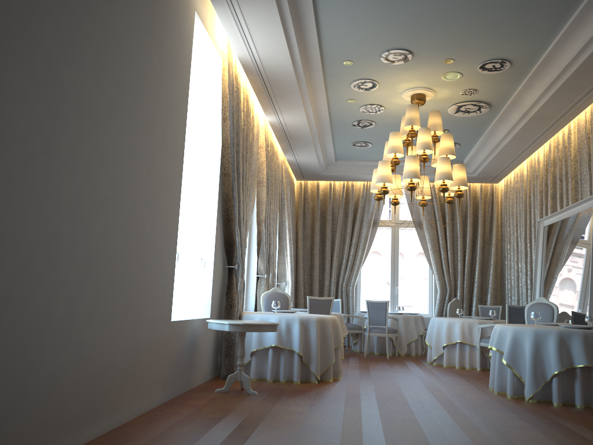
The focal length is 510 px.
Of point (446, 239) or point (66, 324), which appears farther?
point (446, 239)

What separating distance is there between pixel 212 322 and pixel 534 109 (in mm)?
5899

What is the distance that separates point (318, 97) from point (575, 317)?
5.05 m

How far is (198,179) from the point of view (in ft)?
21.9

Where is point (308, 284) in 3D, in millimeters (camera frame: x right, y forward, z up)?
(312, 12865, -1545)

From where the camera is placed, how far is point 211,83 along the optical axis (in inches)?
270

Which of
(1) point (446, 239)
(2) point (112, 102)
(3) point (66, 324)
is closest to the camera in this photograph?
(3) point (66, 324)

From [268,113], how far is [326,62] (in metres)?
1.66

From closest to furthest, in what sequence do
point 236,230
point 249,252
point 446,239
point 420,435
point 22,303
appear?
point 22,303 < point 420,435 < point 236,230 < point 249,252 < point 446,239

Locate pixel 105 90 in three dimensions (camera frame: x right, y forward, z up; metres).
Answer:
(-1.35, 3.62, 0.93)

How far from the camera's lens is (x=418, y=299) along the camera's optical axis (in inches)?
747

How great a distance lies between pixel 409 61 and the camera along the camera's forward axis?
23.0 feet

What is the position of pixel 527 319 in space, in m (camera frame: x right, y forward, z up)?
(3.44, 7.65, -1.44)

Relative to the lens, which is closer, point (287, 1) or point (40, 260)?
point (40, 260)

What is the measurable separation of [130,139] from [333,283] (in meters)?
8.96

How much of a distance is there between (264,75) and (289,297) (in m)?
3.57

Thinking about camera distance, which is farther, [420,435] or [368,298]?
[368,298]

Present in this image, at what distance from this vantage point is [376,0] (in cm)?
566

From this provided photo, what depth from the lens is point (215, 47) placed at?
6.34 m

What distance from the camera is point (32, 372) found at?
2878 mm

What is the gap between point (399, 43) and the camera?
6567mm

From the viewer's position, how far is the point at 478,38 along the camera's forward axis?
20.9 feet

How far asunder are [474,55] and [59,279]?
5.87 metres
